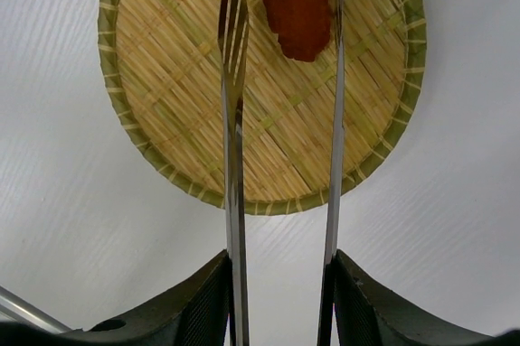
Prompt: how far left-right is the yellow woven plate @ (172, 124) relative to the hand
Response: left: 6.7 cm

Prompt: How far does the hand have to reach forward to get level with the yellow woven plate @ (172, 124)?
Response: ~9.8 cm

